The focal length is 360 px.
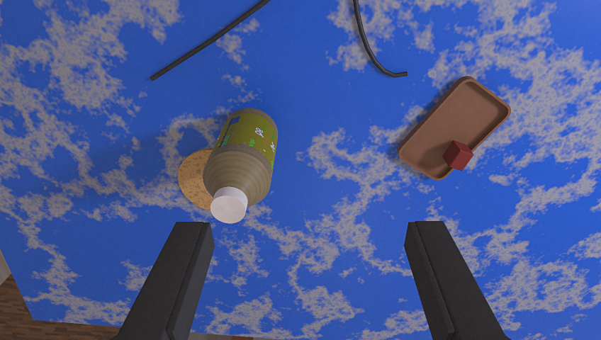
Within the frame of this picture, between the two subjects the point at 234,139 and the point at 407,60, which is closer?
the point at 234,139

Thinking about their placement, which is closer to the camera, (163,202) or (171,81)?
(171,81)

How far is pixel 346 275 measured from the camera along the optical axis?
0.56 meters

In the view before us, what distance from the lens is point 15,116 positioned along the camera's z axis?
42.3cm

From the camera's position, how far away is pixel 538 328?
0.62 meters

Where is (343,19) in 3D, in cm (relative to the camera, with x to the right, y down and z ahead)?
(4.3, -15.1, 36.0)

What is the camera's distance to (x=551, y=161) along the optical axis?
44.3 cm

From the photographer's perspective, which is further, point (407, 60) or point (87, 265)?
point (87, 265)

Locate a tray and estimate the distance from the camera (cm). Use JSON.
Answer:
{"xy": [451, 122], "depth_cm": 41.4}

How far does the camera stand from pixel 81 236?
524 mm

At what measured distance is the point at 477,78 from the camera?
389mm

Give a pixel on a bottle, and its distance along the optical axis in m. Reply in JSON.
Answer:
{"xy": [241, 163], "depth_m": 0.322}

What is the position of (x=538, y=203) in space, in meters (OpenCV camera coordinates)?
(0.317, 0.045, 0.477)

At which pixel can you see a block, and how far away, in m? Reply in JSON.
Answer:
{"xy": [457, 155], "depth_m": 0.408}

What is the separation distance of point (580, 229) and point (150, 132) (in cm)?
58.8

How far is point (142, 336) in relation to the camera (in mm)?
86

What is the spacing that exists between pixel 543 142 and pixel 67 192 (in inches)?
23.93

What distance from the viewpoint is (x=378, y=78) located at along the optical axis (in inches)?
15.41

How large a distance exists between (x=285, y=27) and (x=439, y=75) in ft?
0.56

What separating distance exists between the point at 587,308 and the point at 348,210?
45.2 cm
